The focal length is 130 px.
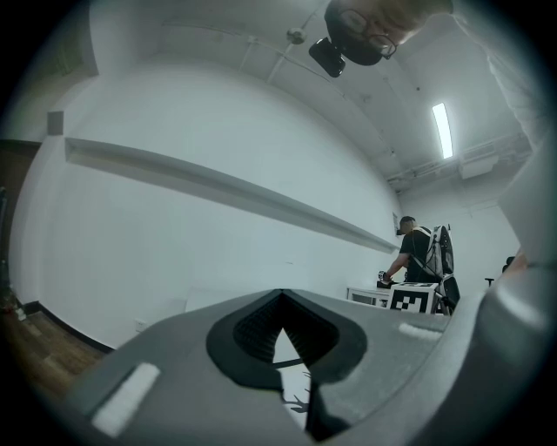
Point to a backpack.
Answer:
(429, 259)

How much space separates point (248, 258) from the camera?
892 millimetres

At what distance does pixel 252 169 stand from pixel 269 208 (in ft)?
1.085

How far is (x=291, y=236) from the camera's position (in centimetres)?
110.2

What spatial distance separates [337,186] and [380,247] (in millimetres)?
1606

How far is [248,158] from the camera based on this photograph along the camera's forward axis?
0.888 metres

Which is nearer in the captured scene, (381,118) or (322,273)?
(322,273)

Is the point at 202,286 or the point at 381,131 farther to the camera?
the point at 381,131

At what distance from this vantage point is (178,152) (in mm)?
647

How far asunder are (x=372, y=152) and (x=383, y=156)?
278 millimetres

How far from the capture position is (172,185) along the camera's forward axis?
0.725 metres

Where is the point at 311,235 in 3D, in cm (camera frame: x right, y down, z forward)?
(29.7, 12.4, 121.6)

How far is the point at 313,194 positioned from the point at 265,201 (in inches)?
17.33

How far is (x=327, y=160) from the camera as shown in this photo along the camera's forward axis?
1394 mm

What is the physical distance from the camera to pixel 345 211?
1.368 metres

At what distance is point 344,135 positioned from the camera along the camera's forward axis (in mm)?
1860

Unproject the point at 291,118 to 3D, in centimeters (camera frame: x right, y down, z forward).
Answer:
(12.8, -117.2, 124.0)

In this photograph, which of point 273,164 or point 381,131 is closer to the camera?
point 273,164
